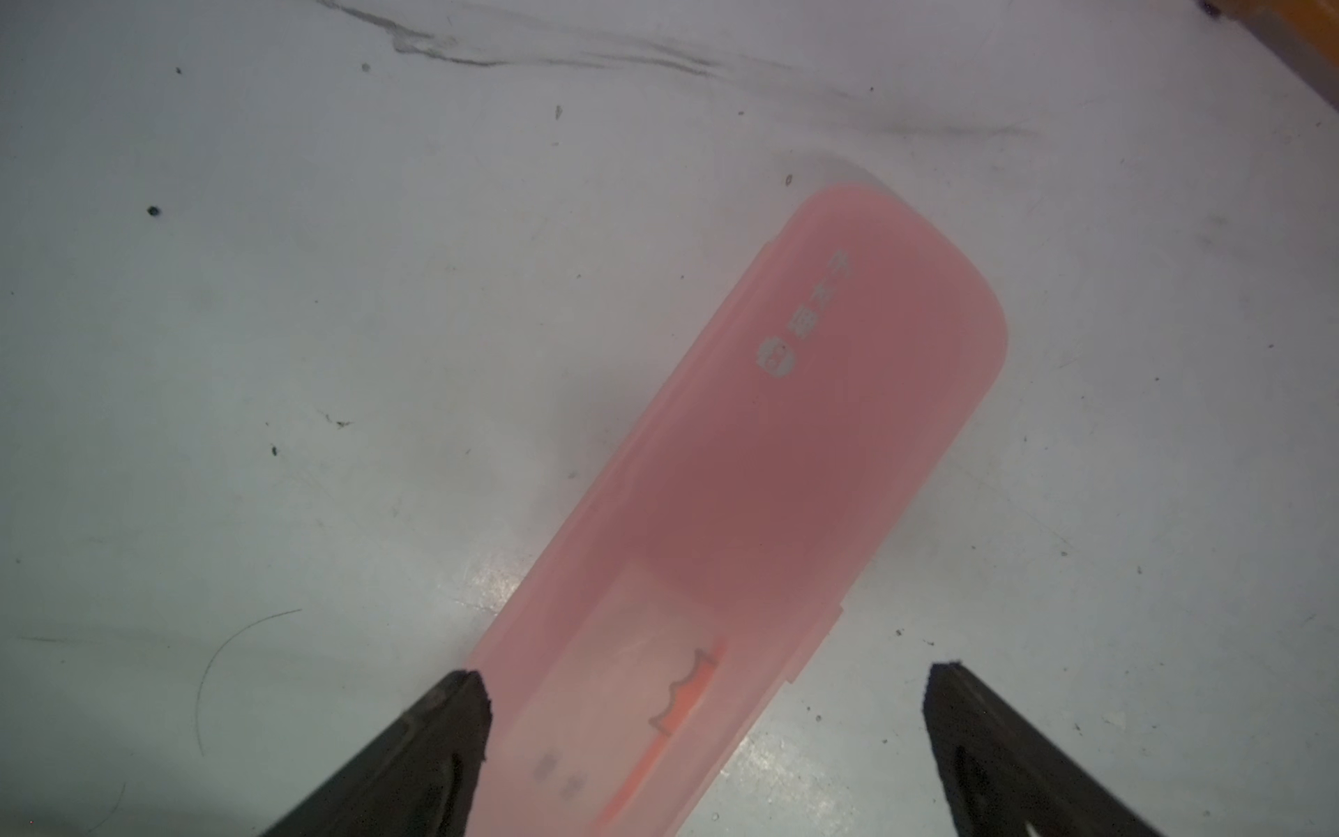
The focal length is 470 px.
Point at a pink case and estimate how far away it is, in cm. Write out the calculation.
Location: (676, 602)
Opposite edges: (608, 463), (832, 624)
Size in the image = √((832 − 608)² + (624 − 463)²) = 276 px
Physical size ≈ 8.4 cm
Distance = focal length × physical size / size in the image = 470 × 8.4 / 276 = 14.3 cm
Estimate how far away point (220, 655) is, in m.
0.135
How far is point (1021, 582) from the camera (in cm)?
15.2
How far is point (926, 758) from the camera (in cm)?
15.3
